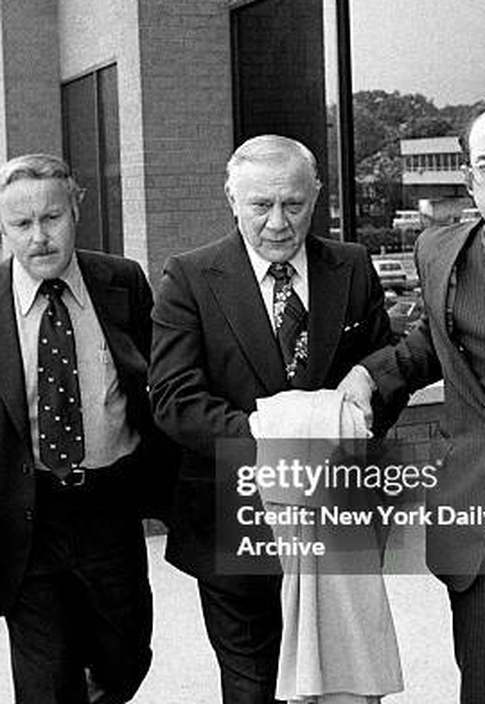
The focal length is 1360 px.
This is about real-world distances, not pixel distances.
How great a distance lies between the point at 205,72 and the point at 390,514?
873 cm

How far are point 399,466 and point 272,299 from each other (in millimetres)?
545

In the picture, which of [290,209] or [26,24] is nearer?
[290,209]

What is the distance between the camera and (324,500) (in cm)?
323

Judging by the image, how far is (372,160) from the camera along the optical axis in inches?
379

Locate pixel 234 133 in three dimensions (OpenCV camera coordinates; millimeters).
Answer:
(-71, -1916, 11885)

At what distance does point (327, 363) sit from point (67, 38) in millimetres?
14054

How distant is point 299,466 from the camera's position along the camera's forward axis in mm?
3168

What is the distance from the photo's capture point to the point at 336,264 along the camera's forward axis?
354 cm

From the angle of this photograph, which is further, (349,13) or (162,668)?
(349,13)

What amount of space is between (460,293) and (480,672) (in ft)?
2.94

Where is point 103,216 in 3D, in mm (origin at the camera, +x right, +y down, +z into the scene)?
(-1534, -1496, 14999)

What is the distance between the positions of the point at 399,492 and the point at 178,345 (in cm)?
67

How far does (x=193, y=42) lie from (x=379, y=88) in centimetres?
270

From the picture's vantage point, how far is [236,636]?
3491mm

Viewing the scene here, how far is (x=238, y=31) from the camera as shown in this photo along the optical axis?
1172cm

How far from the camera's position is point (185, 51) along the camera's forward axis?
11603mm

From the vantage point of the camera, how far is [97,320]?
12.3 feet

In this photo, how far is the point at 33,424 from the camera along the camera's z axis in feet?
11.9

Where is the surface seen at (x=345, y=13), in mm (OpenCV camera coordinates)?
(751, -2465, 9813)

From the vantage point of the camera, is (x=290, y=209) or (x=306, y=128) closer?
(x=290, y=209)

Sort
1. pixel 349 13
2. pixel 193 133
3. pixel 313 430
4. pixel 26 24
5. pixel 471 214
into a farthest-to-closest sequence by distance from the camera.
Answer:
pixel 26 24, pixel 193 133, pixel 349 13, pixel 471 214, pixel 313 430

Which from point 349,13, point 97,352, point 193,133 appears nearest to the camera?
point 97,352
